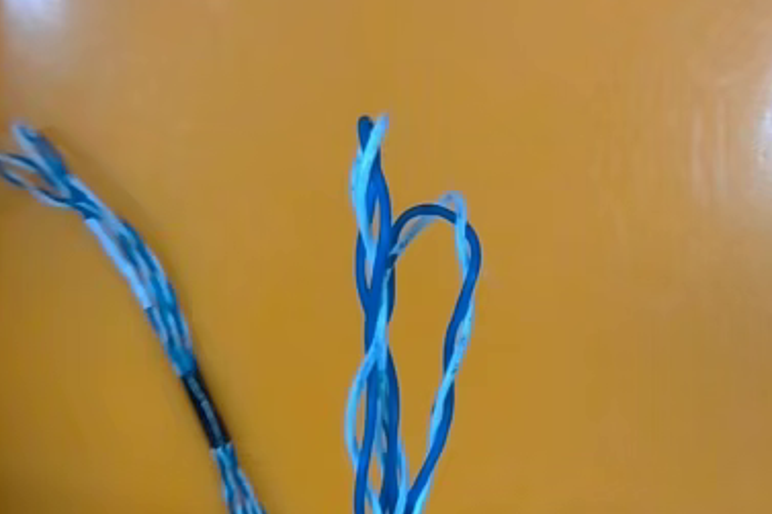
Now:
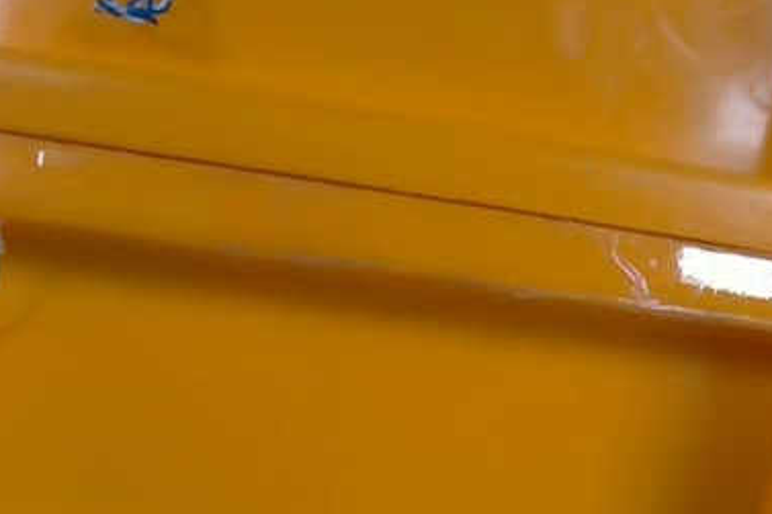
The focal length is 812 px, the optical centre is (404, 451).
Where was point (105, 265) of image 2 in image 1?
out of view
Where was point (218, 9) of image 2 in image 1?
out of view
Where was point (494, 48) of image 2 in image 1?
out of view
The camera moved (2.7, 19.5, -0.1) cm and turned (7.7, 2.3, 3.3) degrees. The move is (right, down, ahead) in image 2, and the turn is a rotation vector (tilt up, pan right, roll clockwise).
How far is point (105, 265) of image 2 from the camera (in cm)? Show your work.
Same point in image 1: out of view, so can't triangulate
Estimated depth ≈ 22.3 cm
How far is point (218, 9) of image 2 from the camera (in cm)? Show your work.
Same point in image 1: out of view, so can't triangulate
Estimated depth ≈ 21.2 cm
